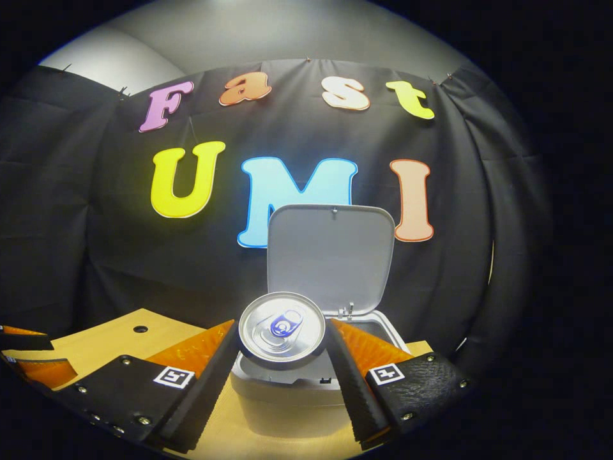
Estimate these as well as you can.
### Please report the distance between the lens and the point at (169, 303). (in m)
roughly 0.555 metres

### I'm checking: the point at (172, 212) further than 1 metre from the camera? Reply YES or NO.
NO

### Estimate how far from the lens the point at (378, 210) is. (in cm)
roughly 28.9 centimetres

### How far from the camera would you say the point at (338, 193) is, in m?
roughly 0.569 metres

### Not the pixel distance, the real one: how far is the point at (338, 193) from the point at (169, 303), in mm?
roughly 704 millimetres

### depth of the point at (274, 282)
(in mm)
roughly 305 millimetres

